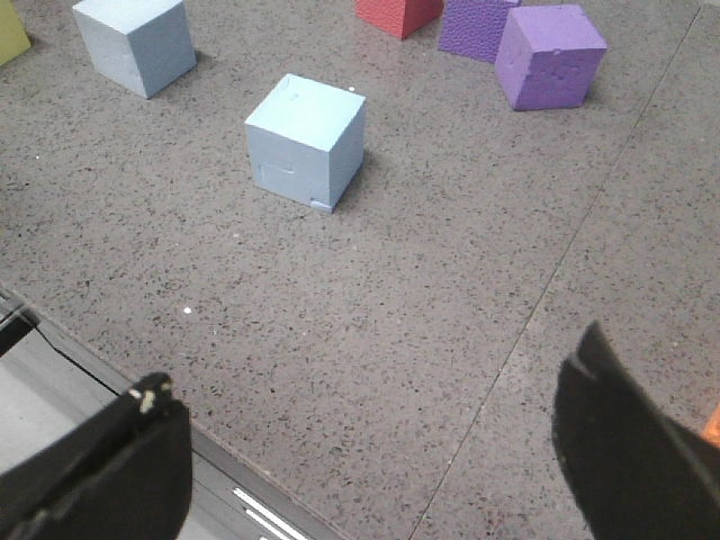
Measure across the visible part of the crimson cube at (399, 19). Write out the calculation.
Physical size: about 6.7 cm
Opposite edges: (363, 19), (433, 19)
Apparent size = 433 - 363 = 70 px
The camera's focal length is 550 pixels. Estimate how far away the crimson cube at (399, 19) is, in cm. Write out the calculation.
Depth = focal length * physical size / apparent size = 550 * 6.7 / 70 = 52.6 cm
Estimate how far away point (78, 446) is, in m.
0.085
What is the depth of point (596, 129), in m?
0.458
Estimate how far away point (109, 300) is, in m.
0.342
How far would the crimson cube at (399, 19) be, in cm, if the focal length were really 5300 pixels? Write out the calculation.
Depth = focal length * physical size / apparent size = 5300 * 6.7 / 70 = 507.3 cm
